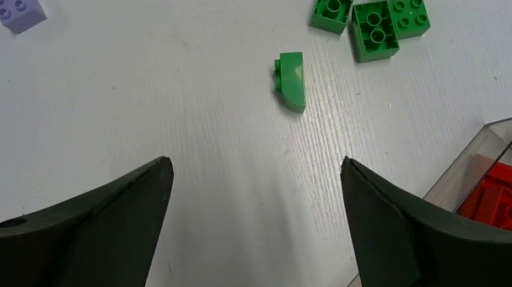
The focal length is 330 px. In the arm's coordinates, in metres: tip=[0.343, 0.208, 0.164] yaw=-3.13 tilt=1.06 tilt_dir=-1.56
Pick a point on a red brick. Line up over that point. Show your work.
Red brick: pixel (506, 205)
Where the gripper would land: (261, 175)
Offset right in the picture ≈ 0.184 m
Offset up in the picture ≈ -0.022 m
Picture right, in the arm's axes = (cos(yaw), sin(yaw)) = (cos(-3.13), sin(-3.13)) = (-1.000, -0.012)
Picture up, in the arm's axes = (-sin(yaw), cos(yaw)) = (0.012, -1.000)
Move = offset right × picture right + offset up × picture up = 0.184 × (-1.000, -0.012) + (-0.022) × (0.012, -1.000) = (-0.184, 0.020) m
New position = tip + move = (0.343, 0.208) + (-0.184, 0.020) = (0.159, 0.228) m
Length of the move = √((-0.184)² + 0.020²) = 0.185 m
Already lined up (within 0.02 m)? 0.185 ≥ 0.02, so no
